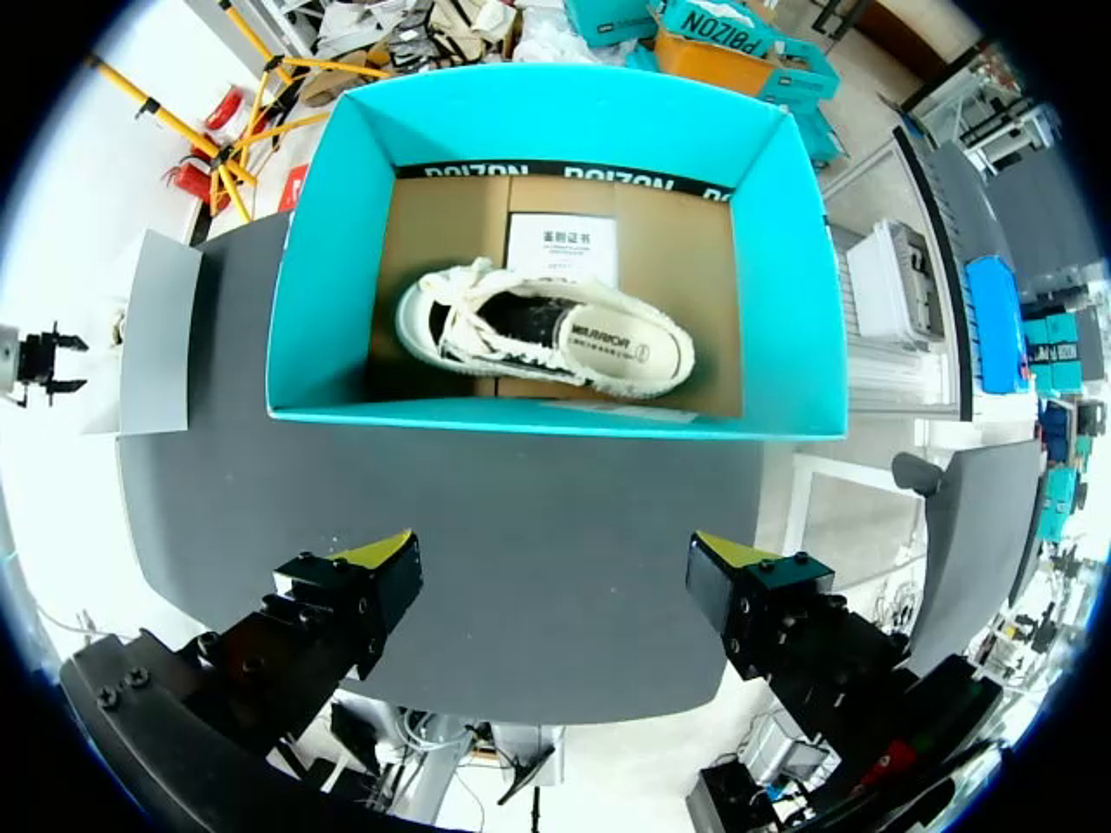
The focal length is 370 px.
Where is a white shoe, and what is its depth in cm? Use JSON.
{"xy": [476, 320], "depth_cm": 25.9}
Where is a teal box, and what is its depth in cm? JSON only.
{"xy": [400, 125], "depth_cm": 25.0}
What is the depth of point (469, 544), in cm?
34.9
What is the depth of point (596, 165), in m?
0.314
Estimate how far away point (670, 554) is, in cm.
35.1
